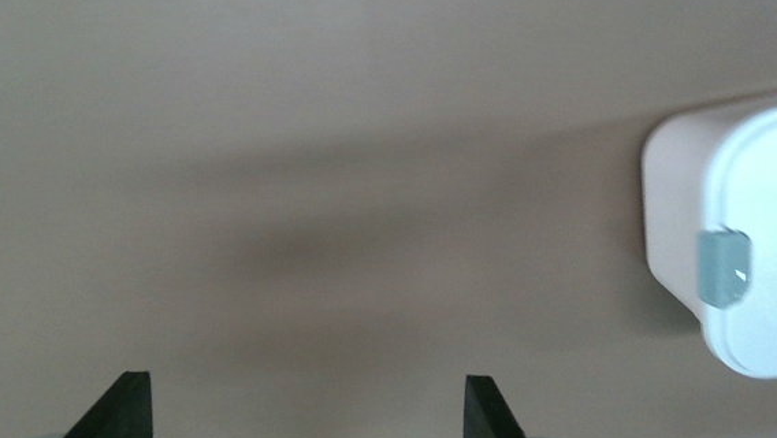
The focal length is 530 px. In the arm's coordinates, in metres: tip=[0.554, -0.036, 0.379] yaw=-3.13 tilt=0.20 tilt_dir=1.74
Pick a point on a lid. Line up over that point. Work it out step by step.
Lid: pixel (739, 238)
Going straight down, the gripper lands at: (320, 148)
Gap right in the image ~ 0.328 m
Gap up in the image ~ -0.055 m
Image right, in the arm's axes = (cos(yaw), sin(yaw)) = (cos(-3.13), sin(-3.13)) = (-1.000, -0.012)
Image up, in the arm's axes = (-sin(yaw), cos(yaw)) = (0.012, -1.000)
Move = gap right * image right + gap up * image up = 0.328 * (-1.000, -0.012) + (-0.055) * (0.012, -1.000) = (-0.329, 0.051) m
New position = tip + move = (0.554, -0.036) + (-0.329, 0.051) = (0.225, 0.015) m
Length of the move = sqrt((-0.329)**2 + 0.051**2) = 0.333 m
Lined up to begin with (within 0.02 m)? 0.333 >= 0.02, so no
